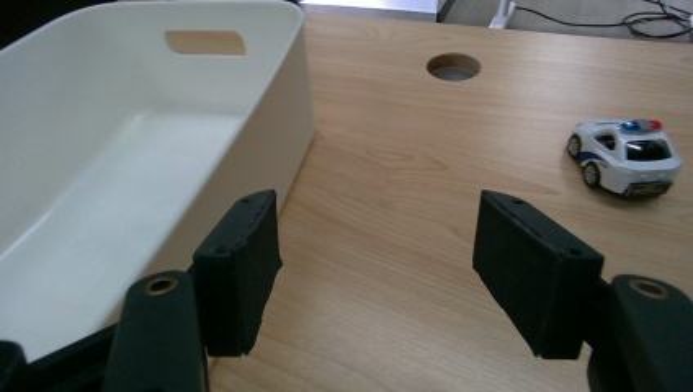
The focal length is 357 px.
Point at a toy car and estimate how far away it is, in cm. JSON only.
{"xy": [625, 155], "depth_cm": 20.2}
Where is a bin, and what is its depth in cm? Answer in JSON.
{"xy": [123, 162], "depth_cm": 29.0}
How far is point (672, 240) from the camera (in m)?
0.197
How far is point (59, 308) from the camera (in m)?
0.210
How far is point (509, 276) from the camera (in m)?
0.085
